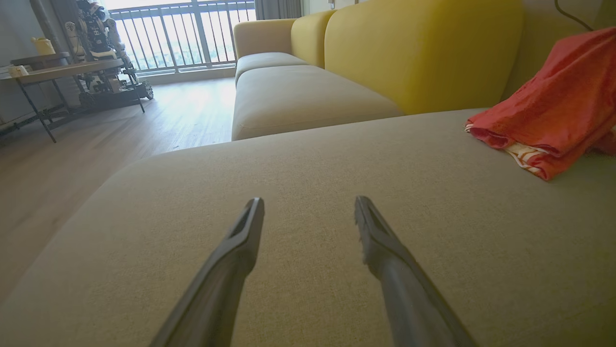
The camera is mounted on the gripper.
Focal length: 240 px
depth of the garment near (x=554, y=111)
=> About 33.6 cm.
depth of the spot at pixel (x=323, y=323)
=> About 19.5 cm.
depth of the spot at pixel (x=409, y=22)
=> About 75.1 cm.
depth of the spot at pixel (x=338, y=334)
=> About 19.0 cm.
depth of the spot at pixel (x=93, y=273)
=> About 23.6 cm.
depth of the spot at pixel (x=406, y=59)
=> About 78.8 cm.
